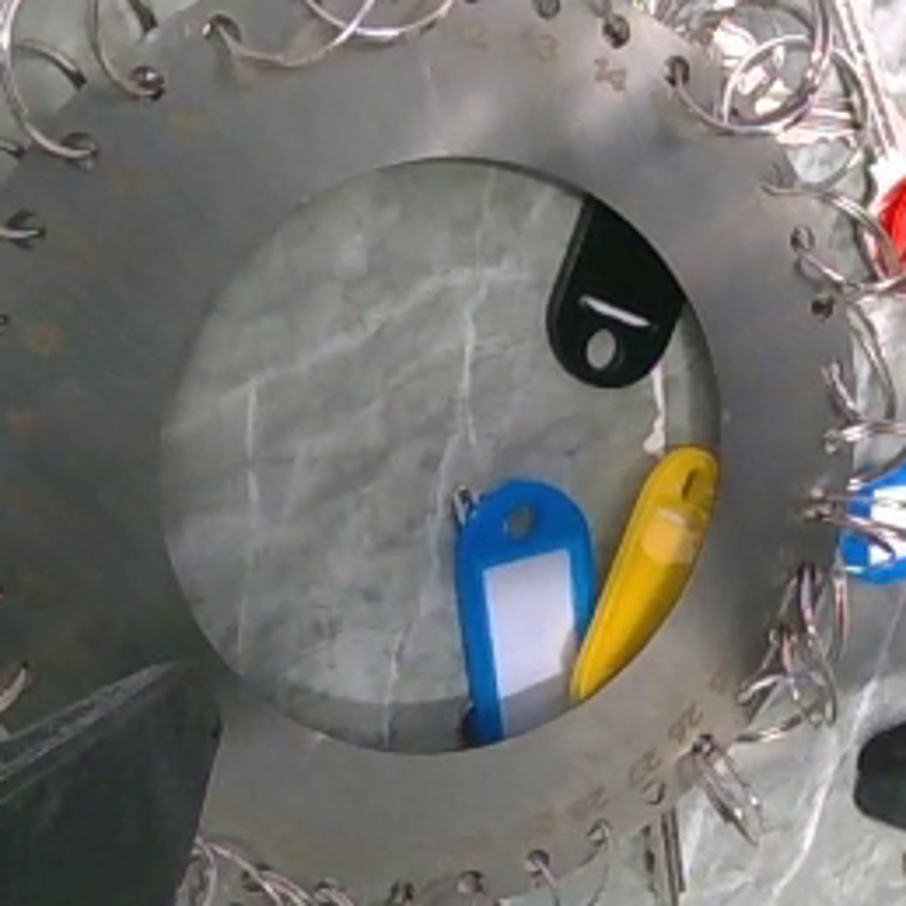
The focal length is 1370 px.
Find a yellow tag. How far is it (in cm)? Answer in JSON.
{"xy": [669, 519], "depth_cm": 22.1}
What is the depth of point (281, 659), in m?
0.200
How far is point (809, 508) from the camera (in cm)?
23.3
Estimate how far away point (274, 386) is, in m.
0.189
